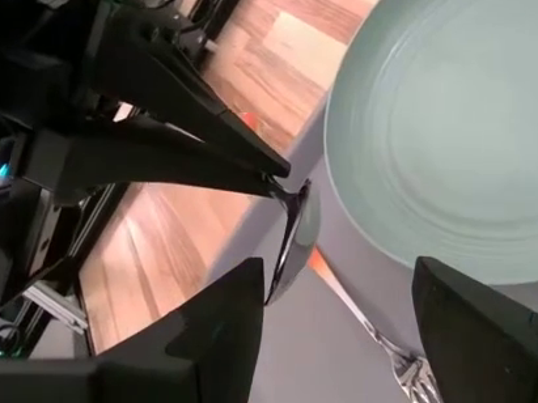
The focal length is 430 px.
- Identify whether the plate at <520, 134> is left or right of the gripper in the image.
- Right.
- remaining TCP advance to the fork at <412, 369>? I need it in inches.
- 4.6 inches.
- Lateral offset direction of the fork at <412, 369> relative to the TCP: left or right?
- Right.
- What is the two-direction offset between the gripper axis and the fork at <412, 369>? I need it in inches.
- Right by 2.4 inches, then down by 5.3 inches.
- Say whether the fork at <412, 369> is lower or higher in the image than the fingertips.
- Lower.
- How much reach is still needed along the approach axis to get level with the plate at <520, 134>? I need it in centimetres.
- 16.0 centimetres.
